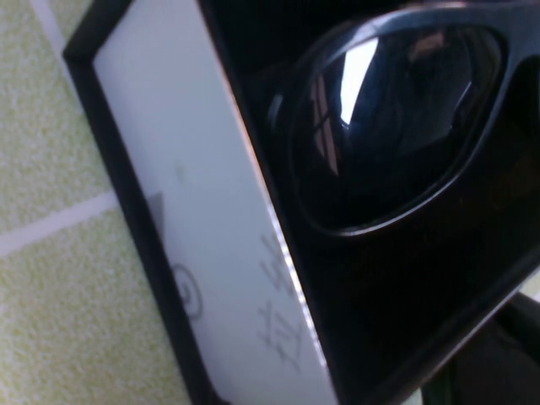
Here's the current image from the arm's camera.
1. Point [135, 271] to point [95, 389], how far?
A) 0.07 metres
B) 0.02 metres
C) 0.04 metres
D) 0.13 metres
B
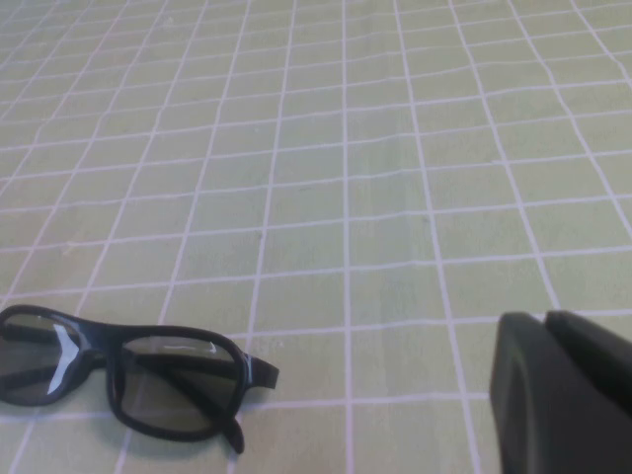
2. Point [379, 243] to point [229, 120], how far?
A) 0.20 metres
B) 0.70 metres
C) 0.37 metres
A
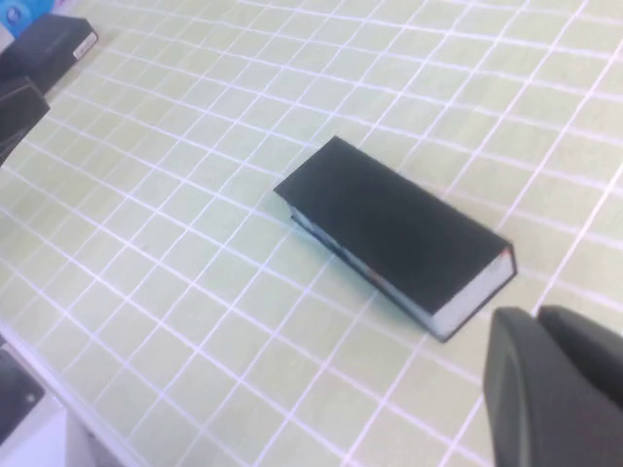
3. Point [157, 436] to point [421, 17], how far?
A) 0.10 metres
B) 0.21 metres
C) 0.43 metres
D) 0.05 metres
C
